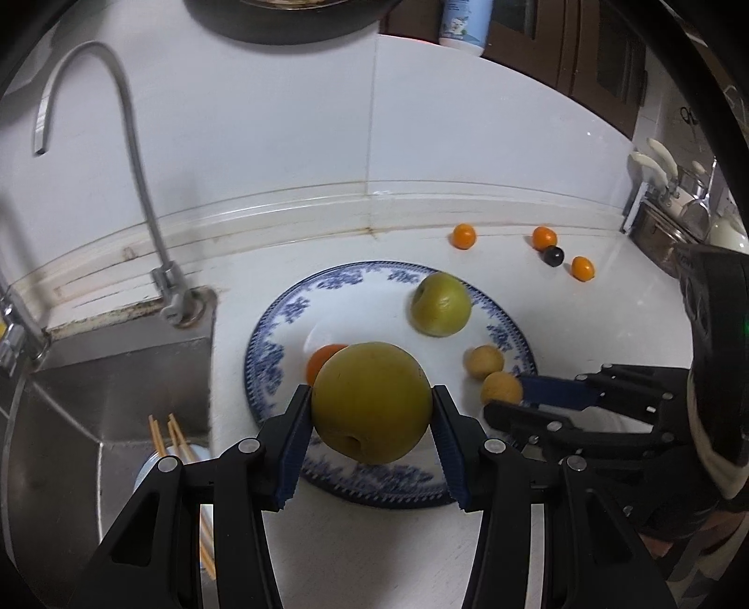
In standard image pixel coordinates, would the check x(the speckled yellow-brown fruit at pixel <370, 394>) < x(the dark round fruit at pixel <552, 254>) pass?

yes

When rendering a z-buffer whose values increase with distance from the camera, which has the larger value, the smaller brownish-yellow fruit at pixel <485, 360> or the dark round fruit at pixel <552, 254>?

the dark round fruit

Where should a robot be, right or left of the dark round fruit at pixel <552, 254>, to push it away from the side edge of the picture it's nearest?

right

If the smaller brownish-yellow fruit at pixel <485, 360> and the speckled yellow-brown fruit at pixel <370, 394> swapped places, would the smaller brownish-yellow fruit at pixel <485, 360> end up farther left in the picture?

yes

